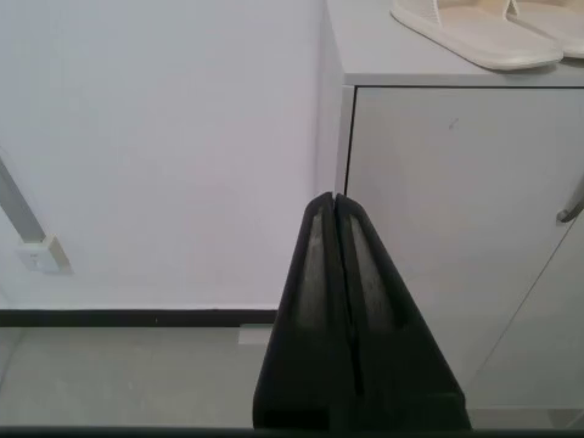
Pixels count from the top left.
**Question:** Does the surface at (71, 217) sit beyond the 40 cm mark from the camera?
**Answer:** Yes

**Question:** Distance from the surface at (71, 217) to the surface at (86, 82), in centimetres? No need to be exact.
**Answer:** 23 cm

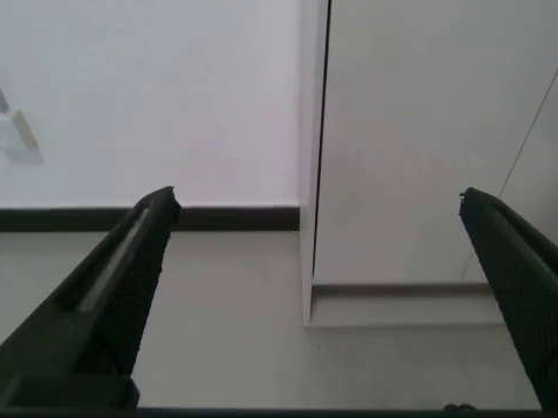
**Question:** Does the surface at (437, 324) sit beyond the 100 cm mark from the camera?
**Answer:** No

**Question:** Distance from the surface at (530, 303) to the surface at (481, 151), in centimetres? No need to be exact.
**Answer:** 32 cm

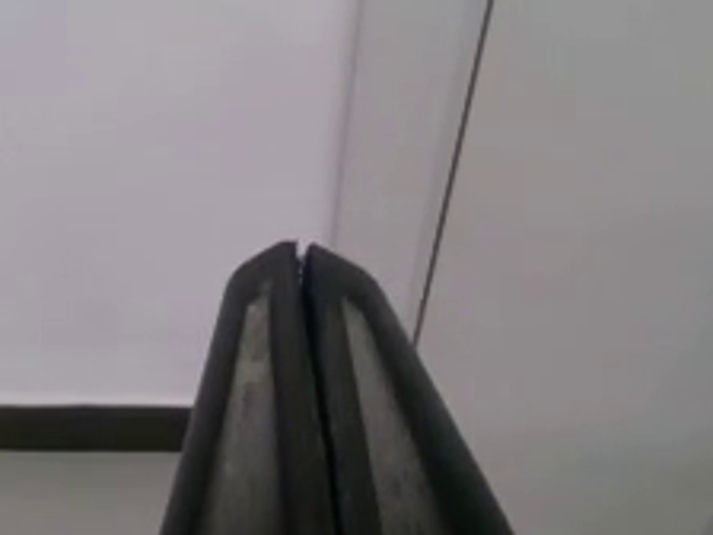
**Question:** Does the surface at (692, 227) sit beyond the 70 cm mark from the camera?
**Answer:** No

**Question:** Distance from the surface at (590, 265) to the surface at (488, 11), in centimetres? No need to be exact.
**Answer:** 14 cm

